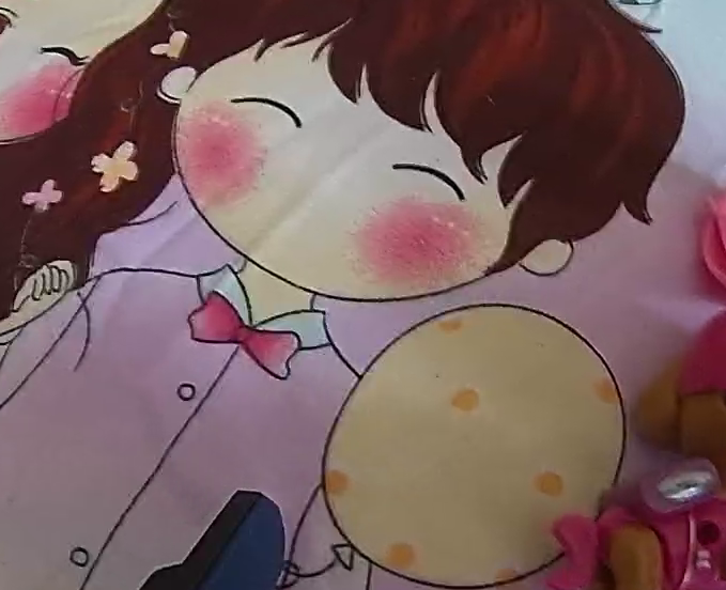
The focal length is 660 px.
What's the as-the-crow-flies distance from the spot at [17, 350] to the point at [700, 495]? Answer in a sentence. The segment joining the spot at [17, 350] and the point at [700, 495] has a length of 15.0 cm.
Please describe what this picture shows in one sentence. The picture shows a close view of a printed cartoon of a smiling, rosy-cheeked character with short brown hair beside another character with long hair, with pink and brown decorative pieces at the right edge.
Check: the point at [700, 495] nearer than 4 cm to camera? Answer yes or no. No.
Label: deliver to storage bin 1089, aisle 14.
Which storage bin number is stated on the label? The label states storage bin 1089.
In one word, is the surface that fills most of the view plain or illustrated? Illustrated
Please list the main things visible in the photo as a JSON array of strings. ["printed cartoon characters", "printed balloon", "pink and brown decorative pieces", "dark blue and black object"]
